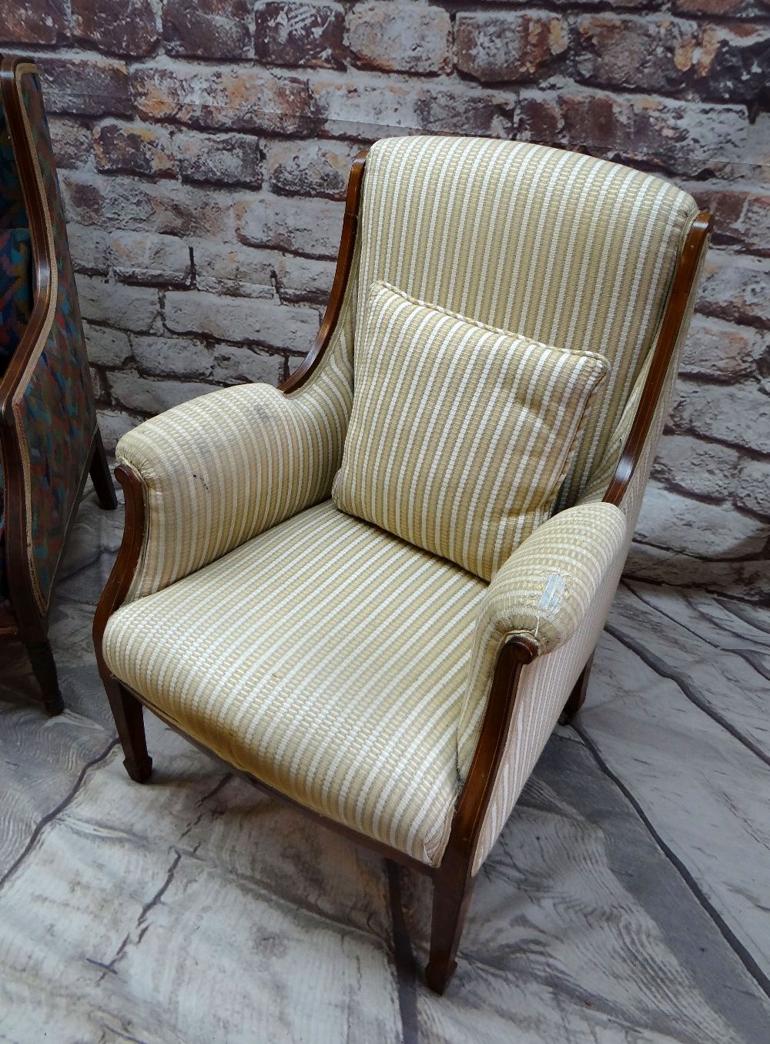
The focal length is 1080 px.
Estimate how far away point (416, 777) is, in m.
1.386
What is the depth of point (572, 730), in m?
2.004
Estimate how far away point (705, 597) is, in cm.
232.0
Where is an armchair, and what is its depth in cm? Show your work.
Location: (363, 600)
Edge pixels: (276, 794), (577, 155)
Span in pixels = √((577 - 276)² + (794 - 155)²) = 706 px
Actual span ≈ 104.8 cm
Distance from the camera = focal length · actual span / span in pixels = 1080 · 104.8 / 706 = 160.3 cm
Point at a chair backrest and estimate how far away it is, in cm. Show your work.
Location: (527, 252)
Edge pixels: (368, 167), (659, 317)
Span in pixels = √((659 - 368)² + (317 - 167)²) = 327 px
Actual span ≈ 50.1 cm
Distance from the camera = focal length · actual span / span in pixels = 1080 · 50.1 / 327 = 165.5 cm
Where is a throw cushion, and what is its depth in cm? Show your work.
Location: (457, 429)
Edge pixels: (424, 302), (491, 577)
Span in pixels = √((491 - 424)² + (577 - 302)²) = 283 px
Actual span ≈ 43.7 cm
Distance from the camera = focal length · actual span / span in pixels = 1080 · 43.7 / 283 = 166.8 cm
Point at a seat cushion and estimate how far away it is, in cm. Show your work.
Location: (316, 670)
Edge pixels: (157, 592), (454, 742)
Span in pixels = √((454 - 157)² + (742 - 592)²) = 333 px
Actual span ≈ 47.5 cm
Distance from the camera = focal length · actual span / span in pixels = 1080 · 47.5 / 333 = 154.1 cm
